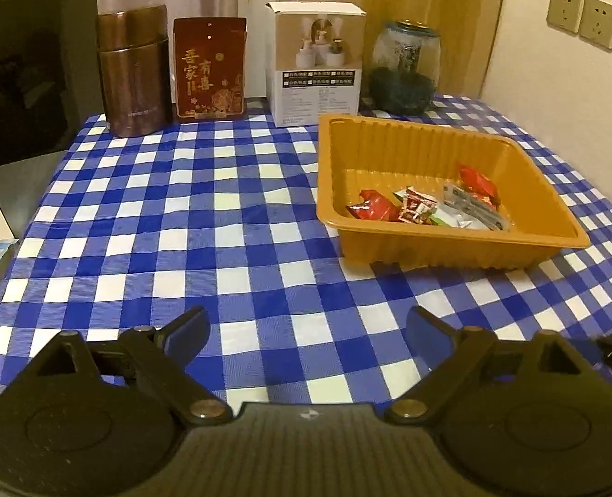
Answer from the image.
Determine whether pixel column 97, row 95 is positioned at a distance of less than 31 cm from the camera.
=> No.
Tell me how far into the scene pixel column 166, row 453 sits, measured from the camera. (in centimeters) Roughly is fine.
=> Roughly 5 cm from the viewpoint.
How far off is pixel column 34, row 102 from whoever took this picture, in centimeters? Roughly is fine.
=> Estimated at 49 cm.
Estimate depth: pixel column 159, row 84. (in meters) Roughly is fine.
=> About 0.43 m.
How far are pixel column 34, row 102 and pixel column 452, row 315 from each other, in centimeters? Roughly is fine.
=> Approximately 81 cm.
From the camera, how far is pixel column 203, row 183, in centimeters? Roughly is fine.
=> Around 38 cm.
